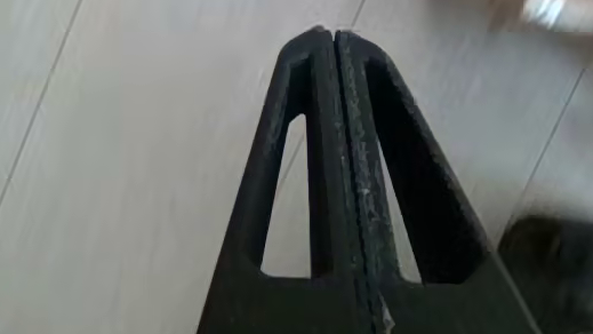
* **more distant: the point at column 585, row 28 or the point at column 197, row 119:** the point at column 197, row 119
* **the point at column 427, row 33 camera depth:** 64.1 cm
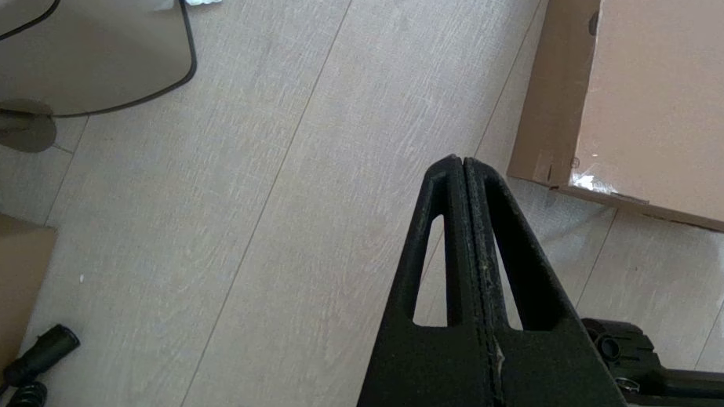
* **more distant: the point at column 355, row 286 or the shoebox at column 714, row 73:** the point at column 355, row 286
* **the point at column 487, row 6 camera depth:** 62.1 cm
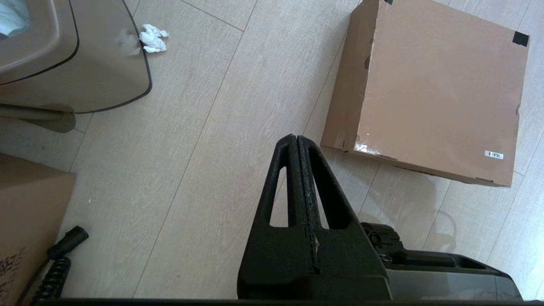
* **the point at column 310, row 122 camera depth:** 65.4 cm
